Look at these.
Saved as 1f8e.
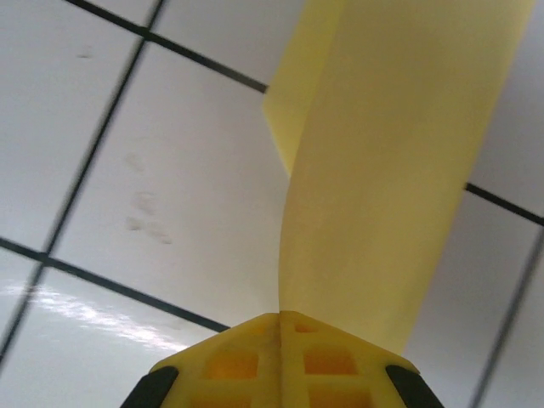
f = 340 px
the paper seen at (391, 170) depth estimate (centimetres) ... 15
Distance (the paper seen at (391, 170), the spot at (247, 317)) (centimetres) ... 9
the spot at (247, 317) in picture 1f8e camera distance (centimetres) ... 14
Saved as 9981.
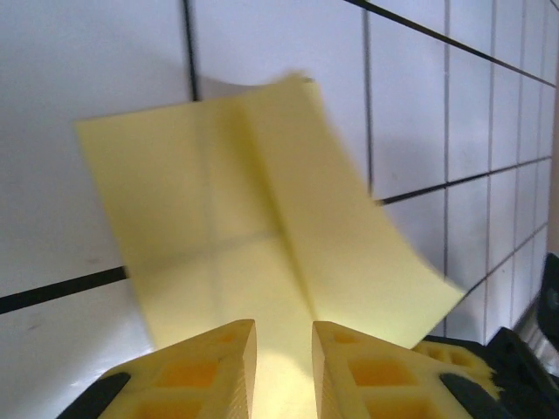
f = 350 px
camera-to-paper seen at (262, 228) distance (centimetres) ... 13
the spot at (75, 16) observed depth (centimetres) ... 9
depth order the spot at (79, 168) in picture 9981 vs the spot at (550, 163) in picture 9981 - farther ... spot at (550, 163) in picture 9981
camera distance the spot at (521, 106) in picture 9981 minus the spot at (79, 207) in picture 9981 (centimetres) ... 29
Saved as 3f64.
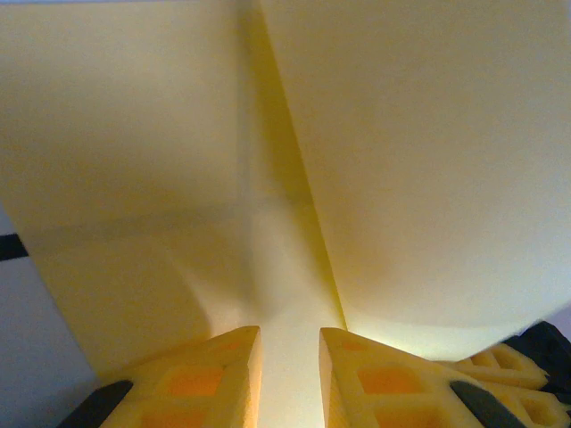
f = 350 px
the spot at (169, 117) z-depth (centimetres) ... 7
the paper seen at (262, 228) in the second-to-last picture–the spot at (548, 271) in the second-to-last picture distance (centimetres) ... 14
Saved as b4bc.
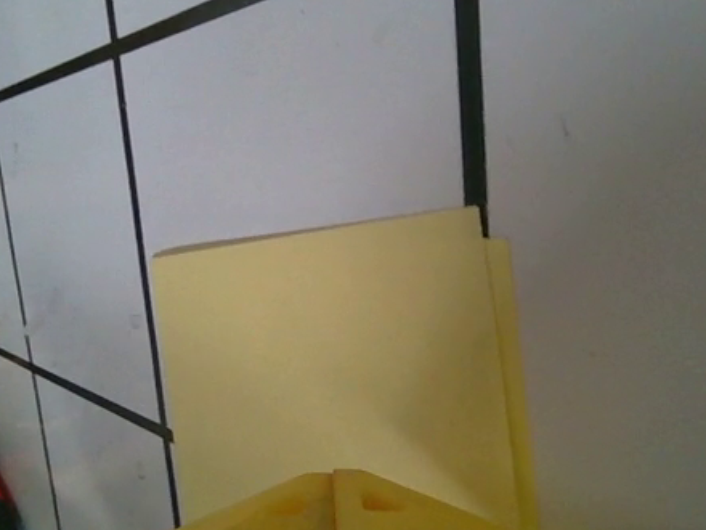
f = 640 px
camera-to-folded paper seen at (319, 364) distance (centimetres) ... 12
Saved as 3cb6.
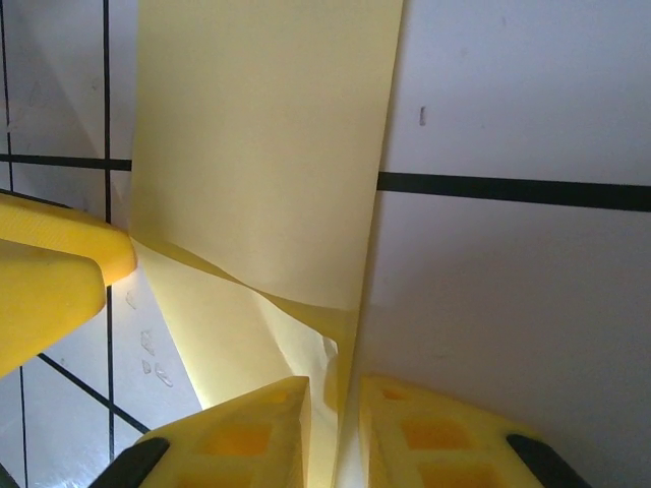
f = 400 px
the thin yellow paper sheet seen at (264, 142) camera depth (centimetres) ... 10
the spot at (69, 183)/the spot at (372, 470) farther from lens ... spot at (69, 183)
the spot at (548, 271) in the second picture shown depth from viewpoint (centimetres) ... 16
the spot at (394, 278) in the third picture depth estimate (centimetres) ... 10
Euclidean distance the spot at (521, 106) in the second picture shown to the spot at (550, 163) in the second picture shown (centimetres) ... 24
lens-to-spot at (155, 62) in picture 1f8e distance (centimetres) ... 14
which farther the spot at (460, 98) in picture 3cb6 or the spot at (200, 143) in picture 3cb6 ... spot at (200, 143) in picture 3cb6
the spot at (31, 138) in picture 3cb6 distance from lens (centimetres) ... 19
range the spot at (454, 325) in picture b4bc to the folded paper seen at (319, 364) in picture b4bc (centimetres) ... 3
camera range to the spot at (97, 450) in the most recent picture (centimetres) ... 18
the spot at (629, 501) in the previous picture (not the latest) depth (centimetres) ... 8
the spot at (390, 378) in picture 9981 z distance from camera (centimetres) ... 7
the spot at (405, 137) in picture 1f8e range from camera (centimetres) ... 15
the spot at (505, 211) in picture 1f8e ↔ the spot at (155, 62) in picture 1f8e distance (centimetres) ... 17
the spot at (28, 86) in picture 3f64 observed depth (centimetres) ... 5
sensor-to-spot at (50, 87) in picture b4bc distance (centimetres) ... 18
